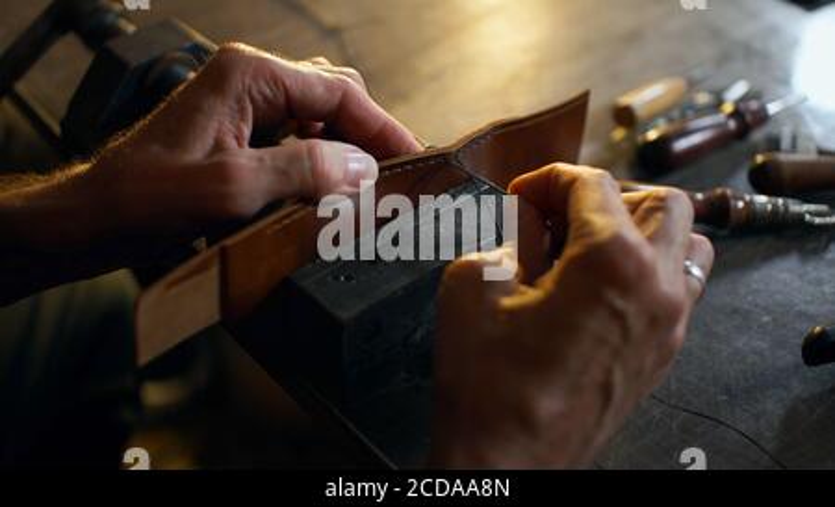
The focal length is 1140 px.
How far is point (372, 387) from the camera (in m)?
0.469
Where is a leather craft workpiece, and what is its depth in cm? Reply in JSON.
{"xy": [299, 225], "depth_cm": 46.0}
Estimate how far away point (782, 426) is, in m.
0.510
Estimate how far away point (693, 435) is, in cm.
50.9
